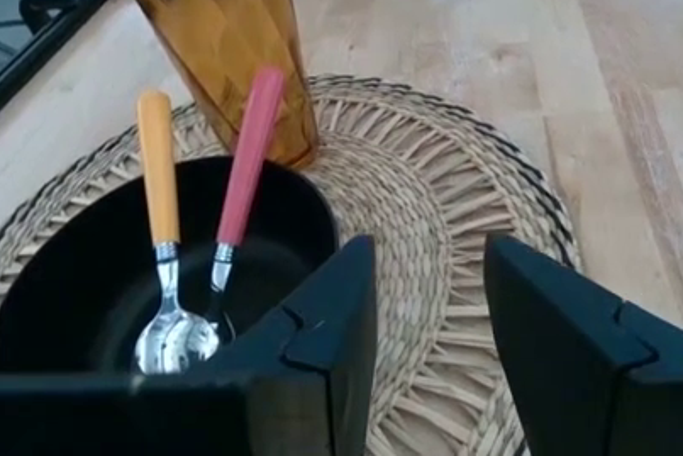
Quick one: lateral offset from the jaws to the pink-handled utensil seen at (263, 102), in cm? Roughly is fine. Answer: Left by 7 centimetres.
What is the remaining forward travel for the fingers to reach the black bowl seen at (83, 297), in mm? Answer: 146 millimetres.
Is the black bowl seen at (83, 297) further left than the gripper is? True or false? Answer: True.
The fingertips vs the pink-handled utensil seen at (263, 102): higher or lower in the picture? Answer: Lower.
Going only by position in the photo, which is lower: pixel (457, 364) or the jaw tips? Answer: Pixel (457, 364).
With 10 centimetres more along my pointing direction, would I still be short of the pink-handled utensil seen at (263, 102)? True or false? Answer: True.
